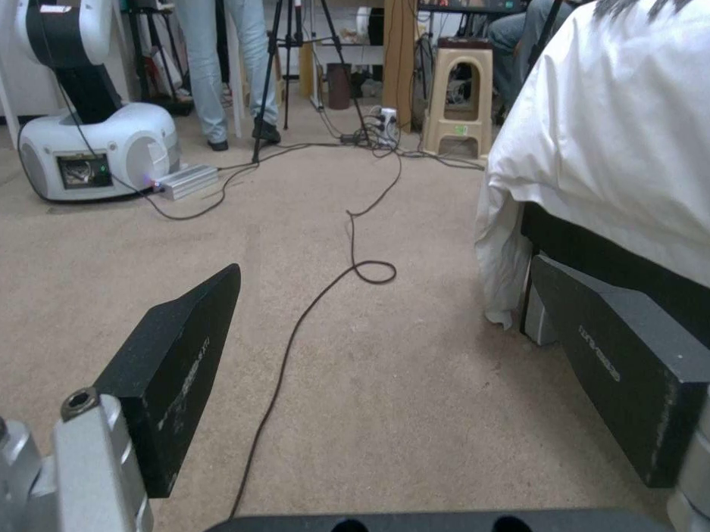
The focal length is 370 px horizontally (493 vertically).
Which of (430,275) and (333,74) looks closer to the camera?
(430,275)

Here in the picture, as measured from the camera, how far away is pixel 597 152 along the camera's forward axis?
538 mm

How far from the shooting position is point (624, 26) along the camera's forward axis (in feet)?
1.681

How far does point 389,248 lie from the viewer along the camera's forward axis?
1209 millimetres

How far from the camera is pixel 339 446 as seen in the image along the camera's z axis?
0.651 m

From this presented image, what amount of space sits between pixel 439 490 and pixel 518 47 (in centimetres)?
214.4

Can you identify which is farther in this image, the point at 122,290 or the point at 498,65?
the point at 498,65

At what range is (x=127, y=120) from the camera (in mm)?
1481

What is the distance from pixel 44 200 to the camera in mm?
1487

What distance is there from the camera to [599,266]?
0.609 metres

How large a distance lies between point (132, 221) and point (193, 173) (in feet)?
1.097

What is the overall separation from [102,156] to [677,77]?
167.5cm

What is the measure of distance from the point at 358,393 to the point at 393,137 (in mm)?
1619

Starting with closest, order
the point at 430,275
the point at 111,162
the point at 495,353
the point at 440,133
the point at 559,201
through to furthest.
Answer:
the point at 559,201 → the point at 495,353 → the point at 430,275 → the point at 111,162 → the point at 440,133

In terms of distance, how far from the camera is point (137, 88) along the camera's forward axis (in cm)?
261.3

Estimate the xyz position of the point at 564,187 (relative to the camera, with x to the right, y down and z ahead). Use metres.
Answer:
(0.351, -0.099, 0.609)

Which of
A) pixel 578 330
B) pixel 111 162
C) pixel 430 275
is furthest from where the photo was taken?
pixel 111 162

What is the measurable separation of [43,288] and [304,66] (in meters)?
2.521

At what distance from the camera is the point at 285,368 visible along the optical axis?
2.607 ft

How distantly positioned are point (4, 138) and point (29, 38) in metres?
1.303

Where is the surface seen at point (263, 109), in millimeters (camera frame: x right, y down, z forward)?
(-493, -632, 1977)

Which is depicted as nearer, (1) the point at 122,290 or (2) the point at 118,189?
(1) the point at 122,290

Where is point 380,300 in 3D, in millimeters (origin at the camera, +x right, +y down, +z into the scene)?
(69, 69, 988)
